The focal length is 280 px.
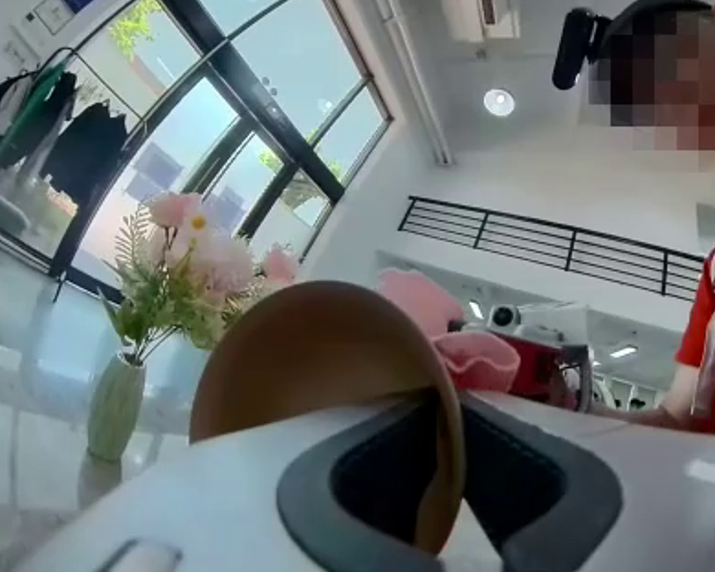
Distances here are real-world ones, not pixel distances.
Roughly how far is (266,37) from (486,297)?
5138mm

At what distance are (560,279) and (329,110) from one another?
4194mm

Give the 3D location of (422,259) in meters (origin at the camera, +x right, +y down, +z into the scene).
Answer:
(1.065, -0.439, 4.510)

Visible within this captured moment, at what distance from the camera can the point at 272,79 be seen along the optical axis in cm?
287.3

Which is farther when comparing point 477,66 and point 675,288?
point 477,66

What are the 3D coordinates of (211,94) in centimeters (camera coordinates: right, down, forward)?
(-163.0, -188.7, 247.8)

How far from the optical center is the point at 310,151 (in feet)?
11.665

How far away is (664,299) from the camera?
2338mm

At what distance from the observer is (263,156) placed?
319.9cm

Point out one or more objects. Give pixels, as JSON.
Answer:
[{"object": "pink cloth", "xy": [483, 365]}, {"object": "bowl", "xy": [310, 360]}]

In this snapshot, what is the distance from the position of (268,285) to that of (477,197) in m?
4.939

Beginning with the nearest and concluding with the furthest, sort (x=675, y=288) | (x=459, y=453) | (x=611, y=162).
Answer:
(x=459, y=453), (x=675, y=288), (x=611, y=162)

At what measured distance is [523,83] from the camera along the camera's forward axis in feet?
11.576

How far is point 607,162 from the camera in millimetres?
3259

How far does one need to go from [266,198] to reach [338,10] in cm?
285.4

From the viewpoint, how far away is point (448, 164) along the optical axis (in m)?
4.991

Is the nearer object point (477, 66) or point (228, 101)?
point (228, 101)

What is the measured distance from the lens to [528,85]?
3.504m
